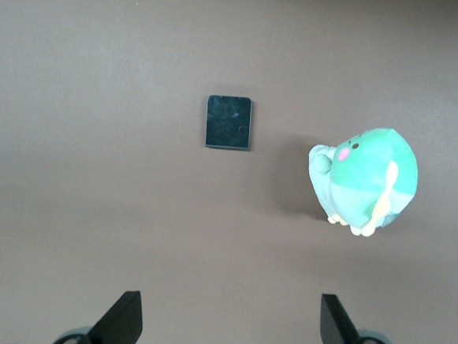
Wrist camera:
I'd like to know the width of the phone located at x=229, y=113. Give it in millimetres. Reply in plain English.

The span of the phone located at x=229, y=113 from edge to edge is 73 mm.

